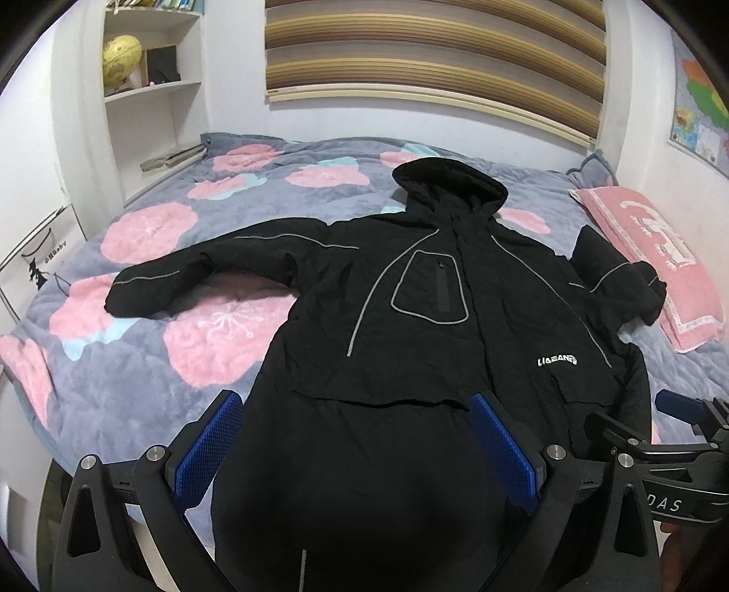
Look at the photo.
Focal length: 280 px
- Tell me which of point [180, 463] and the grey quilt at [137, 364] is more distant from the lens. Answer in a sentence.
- Of point [180, 463] and the grey quilt at [137, 364], the more distant from the viewpoint is the grey quilt at [137, 364].
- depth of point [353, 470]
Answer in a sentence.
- Looking through the camera, point [353, 470] is about 7.9 in away.
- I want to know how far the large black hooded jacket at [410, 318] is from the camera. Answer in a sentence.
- The camera depth at the large black hooded jacket at [410, 318] is 13.7 in.
